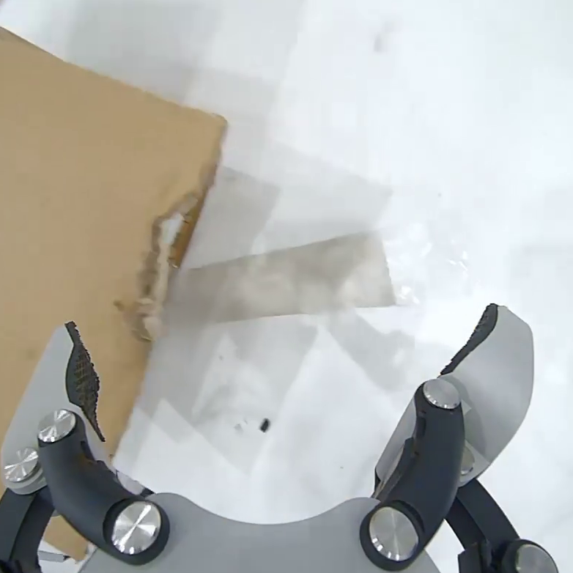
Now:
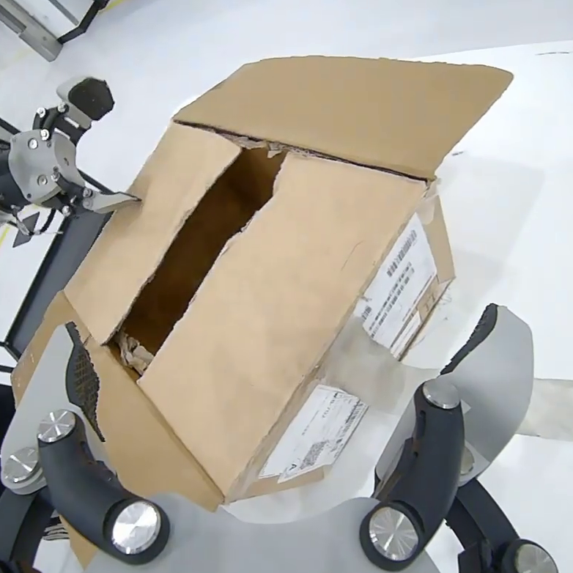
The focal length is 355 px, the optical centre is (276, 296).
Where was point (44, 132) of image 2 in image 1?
out of view
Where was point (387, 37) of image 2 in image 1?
out of view
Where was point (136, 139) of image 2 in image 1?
hidden
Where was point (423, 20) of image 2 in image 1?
out of view
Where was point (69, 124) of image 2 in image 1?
out of view
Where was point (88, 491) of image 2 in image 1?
on the gripper
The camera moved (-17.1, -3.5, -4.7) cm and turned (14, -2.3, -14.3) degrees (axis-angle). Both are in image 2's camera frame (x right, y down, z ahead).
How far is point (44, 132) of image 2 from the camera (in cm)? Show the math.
In image 1: out of view, so can't triangulate
Depth by eye ~ 34.6 cm
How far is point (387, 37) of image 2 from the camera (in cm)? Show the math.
In image 1: out of view, so can't triangulate
Depth by eye ~ 140.2 cm
